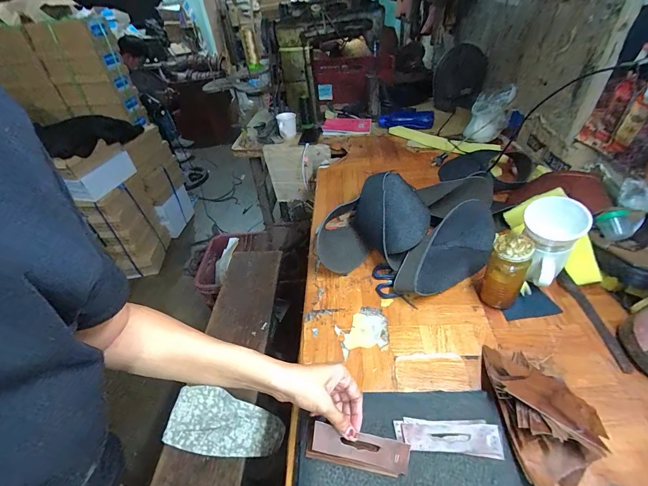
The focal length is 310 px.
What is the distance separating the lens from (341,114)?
4.864 ft

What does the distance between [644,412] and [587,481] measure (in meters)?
0.143

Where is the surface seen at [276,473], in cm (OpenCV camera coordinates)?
(-16.0, 76.8, 102.5)

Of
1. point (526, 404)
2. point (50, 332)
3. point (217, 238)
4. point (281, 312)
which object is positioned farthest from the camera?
point (217, 238)

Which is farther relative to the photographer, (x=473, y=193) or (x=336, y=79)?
(x=336, y=79)

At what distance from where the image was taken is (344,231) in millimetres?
813

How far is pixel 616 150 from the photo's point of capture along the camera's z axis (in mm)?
714

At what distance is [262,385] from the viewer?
15.27 inches

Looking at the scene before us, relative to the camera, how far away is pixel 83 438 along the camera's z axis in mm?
204

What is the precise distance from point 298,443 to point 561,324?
49.2 centimetres

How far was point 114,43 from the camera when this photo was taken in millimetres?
2064

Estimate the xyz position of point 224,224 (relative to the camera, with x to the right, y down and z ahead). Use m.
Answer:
(-0.684, -0.128, 2.124)

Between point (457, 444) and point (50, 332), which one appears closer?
point (50, 332)

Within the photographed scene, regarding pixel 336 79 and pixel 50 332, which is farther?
pixel 336 79

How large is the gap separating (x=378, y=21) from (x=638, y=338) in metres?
1.380

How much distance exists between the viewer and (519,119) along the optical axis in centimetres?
102.6

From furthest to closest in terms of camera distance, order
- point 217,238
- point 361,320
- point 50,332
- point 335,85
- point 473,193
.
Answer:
point 335,85
point 217,238
point 473,193
point 361,320
point 50,332

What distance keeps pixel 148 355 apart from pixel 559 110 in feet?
3.623

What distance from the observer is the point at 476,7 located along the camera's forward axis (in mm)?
1491

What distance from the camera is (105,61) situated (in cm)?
189.1

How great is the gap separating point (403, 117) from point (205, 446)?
125.8cm

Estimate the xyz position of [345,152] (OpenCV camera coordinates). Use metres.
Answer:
(0.082, -0.351, 1.200)

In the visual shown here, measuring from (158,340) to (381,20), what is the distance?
57.71 inches
